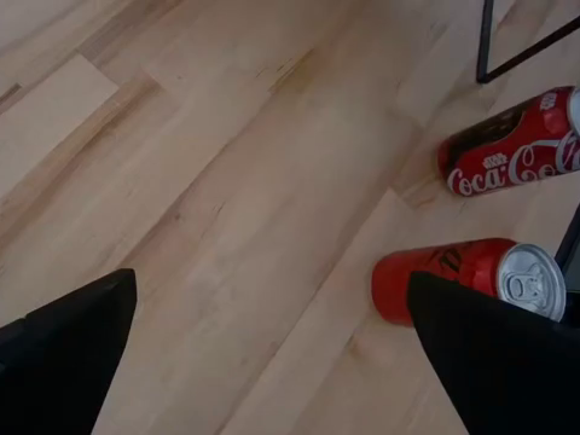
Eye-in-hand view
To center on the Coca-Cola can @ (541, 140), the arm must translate right.
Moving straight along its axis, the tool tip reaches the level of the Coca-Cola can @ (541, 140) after 19cm.
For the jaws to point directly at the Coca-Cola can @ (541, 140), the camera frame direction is up.
